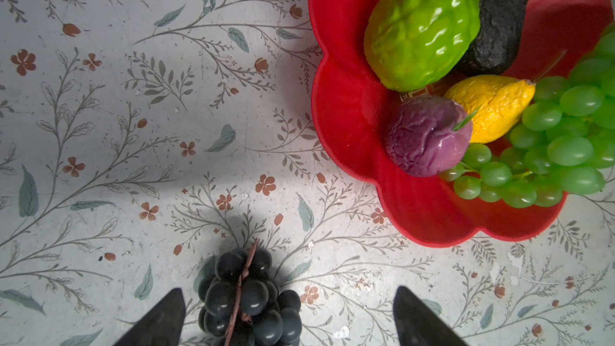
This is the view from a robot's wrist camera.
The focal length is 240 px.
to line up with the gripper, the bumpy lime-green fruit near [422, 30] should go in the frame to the left.
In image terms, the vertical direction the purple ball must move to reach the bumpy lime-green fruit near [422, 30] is up.
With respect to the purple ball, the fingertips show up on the left side of the frame.
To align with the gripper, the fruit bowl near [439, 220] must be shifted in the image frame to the left.
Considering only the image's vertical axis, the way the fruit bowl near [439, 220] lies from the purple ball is down.
